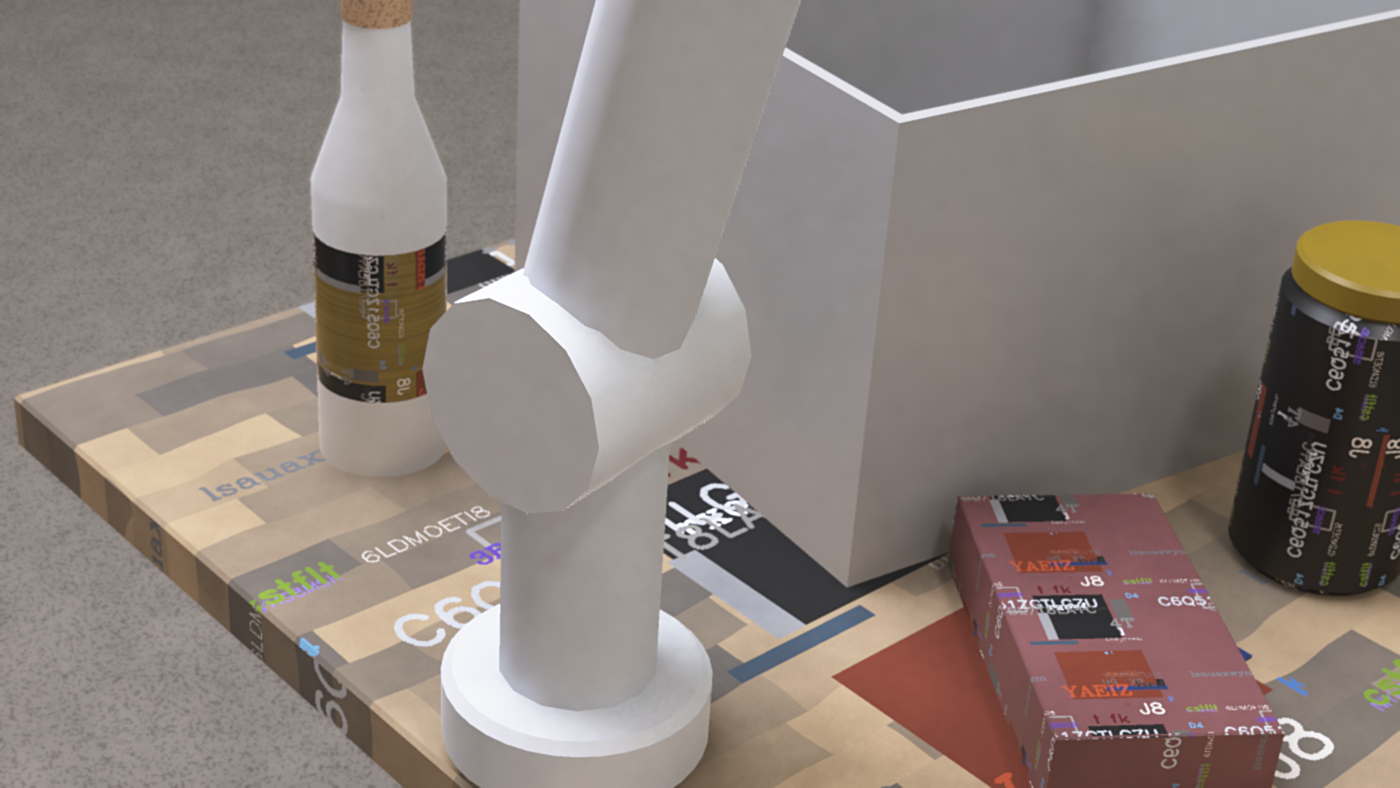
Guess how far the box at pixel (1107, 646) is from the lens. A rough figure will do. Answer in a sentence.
I'd estimate 863 millimetres.

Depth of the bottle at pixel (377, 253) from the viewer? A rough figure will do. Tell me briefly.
951 millimetres or so.

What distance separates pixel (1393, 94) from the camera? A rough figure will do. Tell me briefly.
About 1013 millimetres from the camera.

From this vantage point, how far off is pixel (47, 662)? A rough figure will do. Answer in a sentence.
It's about 2034 millimetres away.

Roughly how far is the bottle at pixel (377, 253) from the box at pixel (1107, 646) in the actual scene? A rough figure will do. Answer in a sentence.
I get 355 millimetres.

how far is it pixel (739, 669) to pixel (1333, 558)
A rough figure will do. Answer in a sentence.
My estimate is 271 millimetres.

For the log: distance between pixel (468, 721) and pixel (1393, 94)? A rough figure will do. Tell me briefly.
Roughly 528 millimetres.

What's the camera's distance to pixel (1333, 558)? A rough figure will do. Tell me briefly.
Looks like 953 millimetres.

